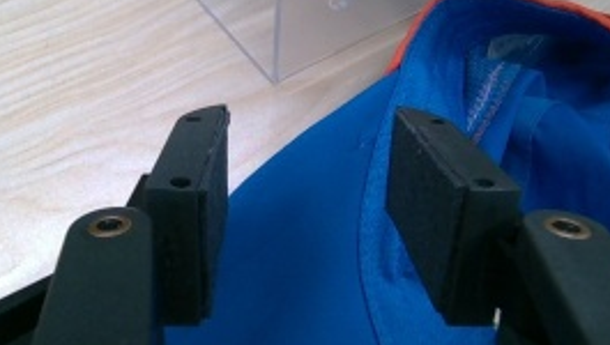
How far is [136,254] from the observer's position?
0.219ft

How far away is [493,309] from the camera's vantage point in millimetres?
82

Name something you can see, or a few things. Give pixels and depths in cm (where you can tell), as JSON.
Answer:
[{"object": "blue cap", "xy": [535, 139], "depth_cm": 15.3}, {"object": "clear acrylic stand", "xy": [293, 1]}]

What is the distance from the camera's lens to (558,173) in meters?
0.151

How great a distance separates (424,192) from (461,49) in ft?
0.335

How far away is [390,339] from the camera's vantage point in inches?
4.76

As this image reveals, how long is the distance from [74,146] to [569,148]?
16.1 cm

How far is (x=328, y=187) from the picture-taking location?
0.437 feet

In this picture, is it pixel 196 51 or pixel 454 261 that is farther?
pixel 196 51

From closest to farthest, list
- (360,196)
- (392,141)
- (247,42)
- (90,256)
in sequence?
1. (90,256)
2. (392,141)
3. (360,196)
4. (247,42)

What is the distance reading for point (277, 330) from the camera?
0.117m

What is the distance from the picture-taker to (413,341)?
0.404 ft

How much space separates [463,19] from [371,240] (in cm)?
8.9

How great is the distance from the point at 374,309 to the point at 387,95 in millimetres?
61

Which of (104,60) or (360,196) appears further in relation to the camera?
(104,60)

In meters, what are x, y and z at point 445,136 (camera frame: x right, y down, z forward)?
(0.026, -0.007, 0.095)

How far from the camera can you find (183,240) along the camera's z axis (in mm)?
78

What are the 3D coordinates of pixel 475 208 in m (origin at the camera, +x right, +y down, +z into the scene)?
(0.026, 0.005, 0.077)
